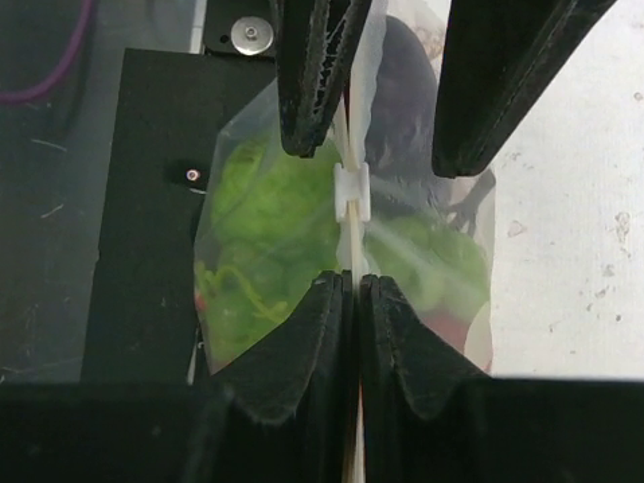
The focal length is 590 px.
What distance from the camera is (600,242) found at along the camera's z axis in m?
0.40

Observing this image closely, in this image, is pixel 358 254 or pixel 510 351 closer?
pixel 358 254

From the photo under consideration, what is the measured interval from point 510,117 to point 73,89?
0.37 m

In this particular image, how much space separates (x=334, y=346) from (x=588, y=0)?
74 millimetres

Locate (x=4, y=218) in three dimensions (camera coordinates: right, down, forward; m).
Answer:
(-0.209, -0.016, 0.400)

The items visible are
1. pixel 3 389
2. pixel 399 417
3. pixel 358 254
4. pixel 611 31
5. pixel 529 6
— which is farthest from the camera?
pixel 611 31

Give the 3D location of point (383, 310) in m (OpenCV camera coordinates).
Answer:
(0.012, 0.013, 0.115)

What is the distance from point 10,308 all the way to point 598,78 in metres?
0.44

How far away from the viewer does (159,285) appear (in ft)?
1.29

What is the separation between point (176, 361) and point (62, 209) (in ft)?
0.42

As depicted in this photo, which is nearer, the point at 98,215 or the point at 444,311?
the point at 444,311

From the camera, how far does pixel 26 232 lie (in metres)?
0.40

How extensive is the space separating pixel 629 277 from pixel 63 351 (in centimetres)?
38.7

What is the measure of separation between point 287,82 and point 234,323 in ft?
0.45

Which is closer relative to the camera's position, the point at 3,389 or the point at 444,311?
the point at 3,389

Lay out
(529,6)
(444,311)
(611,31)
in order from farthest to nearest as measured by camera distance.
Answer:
(611,31) → (444,311) → (529,6)

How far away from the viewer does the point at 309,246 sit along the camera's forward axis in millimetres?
214

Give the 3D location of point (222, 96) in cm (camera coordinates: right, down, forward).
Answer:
(-6.8, -10.1, 40.6)

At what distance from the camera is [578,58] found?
419 mm

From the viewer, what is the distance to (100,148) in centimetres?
40.5

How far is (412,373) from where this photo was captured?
0.272ft

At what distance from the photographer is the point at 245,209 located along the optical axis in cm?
23.0

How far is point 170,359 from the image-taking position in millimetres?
388
